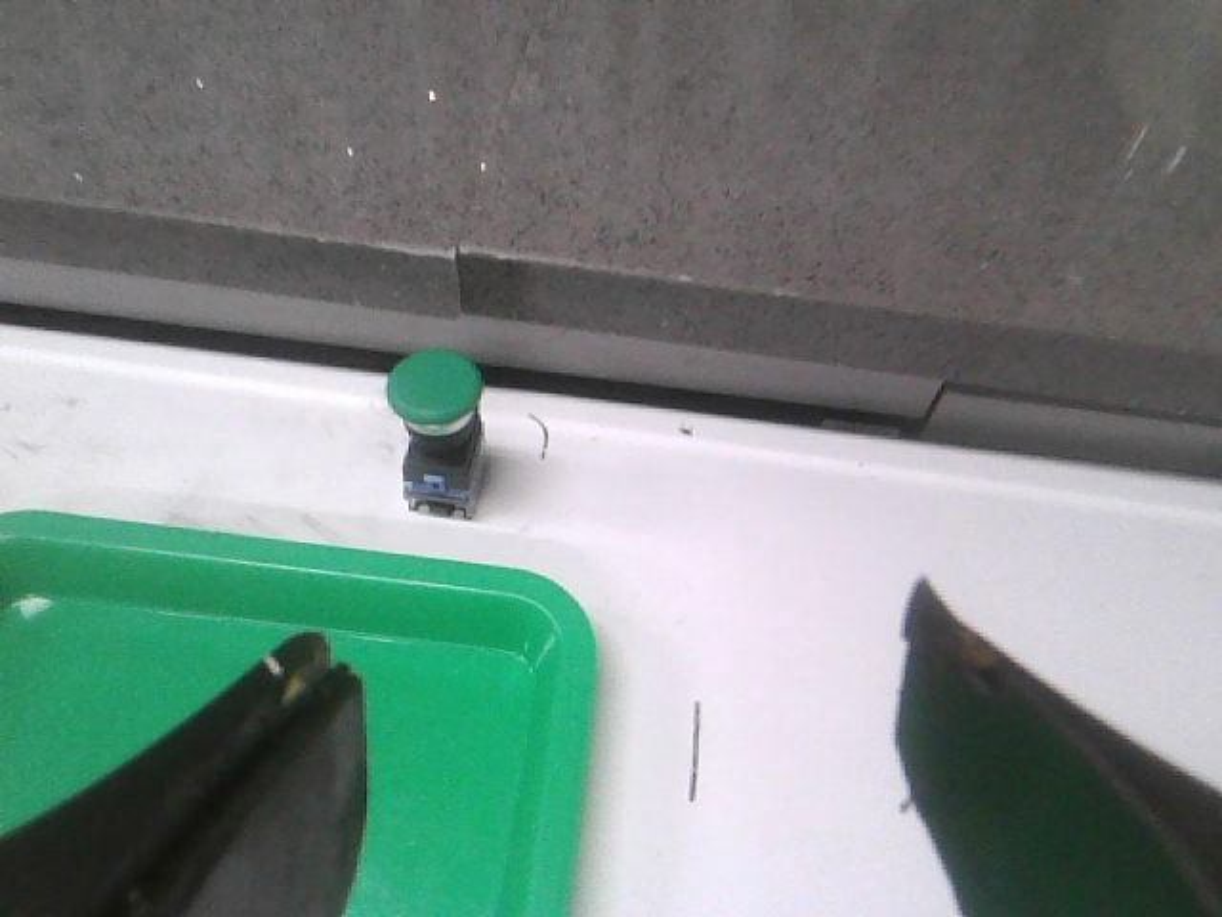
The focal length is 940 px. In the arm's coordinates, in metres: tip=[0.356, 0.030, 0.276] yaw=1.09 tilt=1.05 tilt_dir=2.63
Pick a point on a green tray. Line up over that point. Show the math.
Green tray: pixel (128, 621)
Going straight down, the gripper lands: below the image
Gap right in the image ~ -0.187 m
Gap up in the image ~ 0.137 m
Image right, in the arm's axes = (cos(yaw), sin(yaw)) = (cos(1.09), sin(1.09)) = (0.462, 0.887)
Image up, in the arm's axes = (-sin(yaw), cos(yaw)) = (-0.887, 0.462)
Move = gap right * image right + gap up * image up = -0.187 * (0.462, 0.887) + 0.137 * (-0.887, 0.462) = (-0.208, -0.103) m
Target = tip + move = (0.356, 0.030) + (-0.208, -0.103) = (0.148, -0.073) m
Distance to move = sqrt((-0.208)**2 + (-0.103)**2) = 0.232 m
Lined up before the move (within 0.02 m)? 0.232 >= 0.02, so no
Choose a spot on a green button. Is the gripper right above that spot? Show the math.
Green button: pixel (434, 386)
Going straight down, the gripper lands: below the image
Gap right in the image ~ -0.064 m
Gap up in the image ~ 0.203 m
Image right, in the arm's axes = (cos(yaw), sin(yaw)) = (cos(1.09), sin(1.09)) = (0.462, 0.887)
Image up, in the arm's axes = (-sin(yaw), cos(yaw)) = (-0.887, 0.462)
Move = gap right * image right + gap up * image up = -0.064 * (0.462, 0.887) + 0.203 * (-0.887, 0.462) = (-0.210, 0.037) m
Target = tip + move = (0.356, 0.030) + (-0.210, 0.037) = (0.146, 0.067) m
Distance to move = sqrt((-0.210)**2 + 0.037**2) = 0.213 m
Lined up (within 0.02 m)? 0.213 >= 0.02, so no
